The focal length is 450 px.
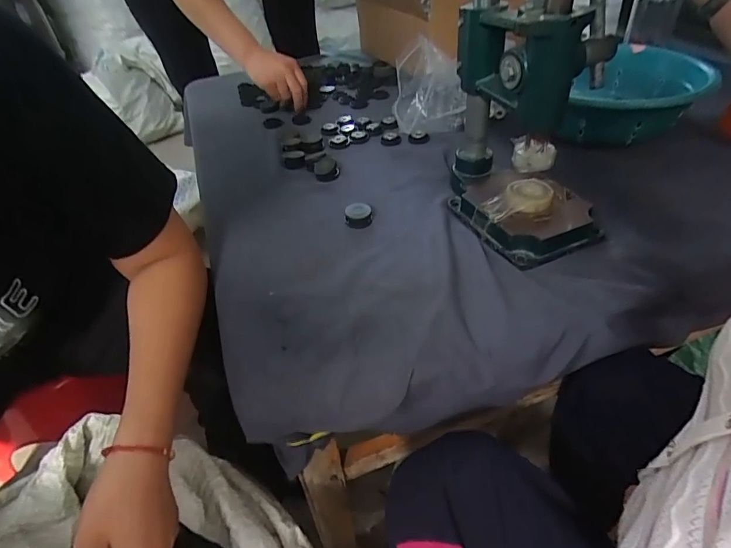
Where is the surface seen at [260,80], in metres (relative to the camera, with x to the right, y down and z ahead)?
(-0.189, -0.350, 0.809)

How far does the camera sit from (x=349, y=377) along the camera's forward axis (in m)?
0.380

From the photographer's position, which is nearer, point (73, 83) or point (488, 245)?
point (73, 83)

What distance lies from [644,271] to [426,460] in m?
0.283

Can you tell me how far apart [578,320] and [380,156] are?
0.399m

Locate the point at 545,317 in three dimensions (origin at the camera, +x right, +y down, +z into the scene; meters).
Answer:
(0.168, 0.040, 0.419)

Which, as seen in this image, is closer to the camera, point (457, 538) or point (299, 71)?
point (457, 538)

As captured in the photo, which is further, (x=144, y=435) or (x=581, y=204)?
(x=581, y=204)

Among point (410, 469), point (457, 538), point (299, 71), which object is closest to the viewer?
point (457, 538)

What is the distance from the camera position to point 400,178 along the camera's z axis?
626 mm

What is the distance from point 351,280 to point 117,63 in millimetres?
2225

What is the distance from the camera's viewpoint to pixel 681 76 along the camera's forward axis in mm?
719

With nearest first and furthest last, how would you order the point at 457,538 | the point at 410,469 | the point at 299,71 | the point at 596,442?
the point at 457,538 < the point at 410,469 < the point at 596,442 < the point at 299,71

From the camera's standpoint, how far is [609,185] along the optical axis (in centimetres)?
63.9

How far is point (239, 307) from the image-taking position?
46.7cm

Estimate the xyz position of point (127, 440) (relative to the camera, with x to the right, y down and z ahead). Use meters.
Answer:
(-0.187, 0.131, 0.350)

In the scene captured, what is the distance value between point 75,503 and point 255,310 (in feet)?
0.794

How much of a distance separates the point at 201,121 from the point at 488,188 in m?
0.590

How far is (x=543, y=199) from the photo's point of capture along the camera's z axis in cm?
48.8

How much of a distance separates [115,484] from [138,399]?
6.5 cm

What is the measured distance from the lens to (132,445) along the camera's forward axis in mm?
349

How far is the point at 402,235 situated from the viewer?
0.526 m

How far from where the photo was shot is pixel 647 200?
57.7 centimetres
